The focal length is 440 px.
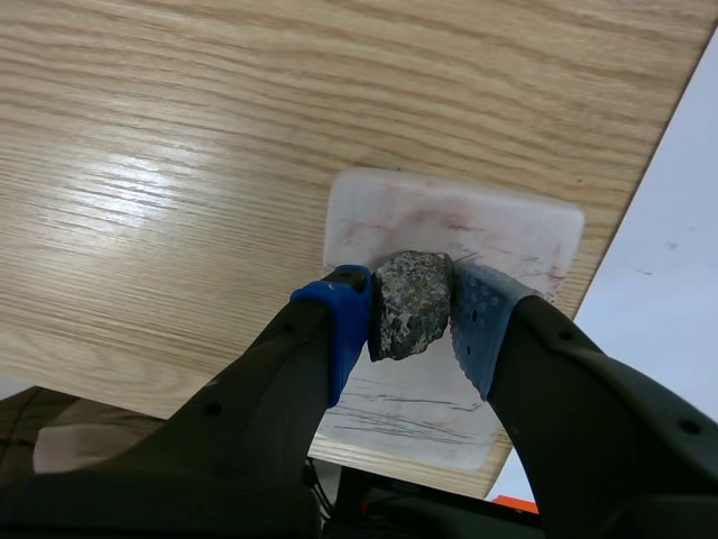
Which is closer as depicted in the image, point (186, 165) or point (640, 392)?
point (640, 392)

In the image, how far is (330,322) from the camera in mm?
111

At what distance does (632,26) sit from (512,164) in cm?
3.4

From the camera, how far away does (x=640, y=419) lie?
74 mm

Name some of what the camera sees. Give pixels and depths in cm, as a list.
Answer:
- white paper sheet [683,258]: 10.8 cm
- mineral [411,301]: 12.1 cm
- desk [168,135]: 11.6 cm
- streak plate [481,219]: 10.1 cm

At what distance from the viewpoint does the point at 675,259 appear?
10.8cm

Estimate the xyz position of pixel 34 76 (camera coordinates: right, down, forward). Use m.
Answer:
(-0.086, -0.053, 0.115)

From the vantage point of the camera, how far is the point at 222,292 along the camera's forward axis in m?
0.14

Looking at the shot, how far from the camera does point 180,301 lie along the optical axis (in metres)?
0.15

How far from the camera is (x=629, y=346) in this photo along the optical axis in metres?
0.12

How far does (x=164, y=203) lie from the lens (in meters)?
0.13

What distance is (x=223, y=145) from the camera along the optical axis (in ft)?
0.38

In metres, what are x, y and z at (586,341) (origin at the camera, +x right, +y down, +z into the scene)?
(0.049, 0.014, 0.096)

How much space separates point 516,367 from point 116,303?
13.2 cm

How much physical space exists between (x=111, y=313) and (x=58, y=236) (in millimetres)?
31

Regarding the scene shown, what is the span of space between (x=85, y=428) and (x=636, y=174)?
0.54 metres

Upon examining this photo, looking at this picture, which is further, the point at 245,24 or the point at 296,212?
the point at 296,212

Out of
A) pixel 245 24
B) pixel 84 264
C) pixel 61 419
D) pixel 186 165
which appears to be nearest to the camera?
pixel 245 24
